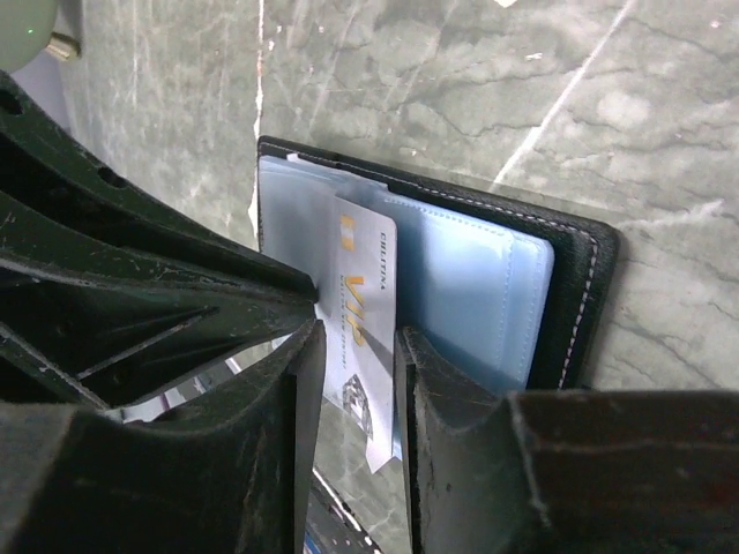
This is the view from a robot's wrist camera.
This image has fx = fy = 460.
Quick sanity check: the point at (371,240) more than 0.1 metres out from the camera?
yes
Camera distance of the point at (24,262)? (in metres) No need to be exact. Digits only.
0.11
Which one is farther, camera-wise: the point at (268,286) or the point at (435,50)?
point at (268,286)
Figure out whether the point at (703,50) or the point at (77,368) is nearer the camera.
point at (703,50)
Could you work out the distance between the point at (371,240) and the point at (620,25)? (in metres) No need to be exact. Digits only.
0.08
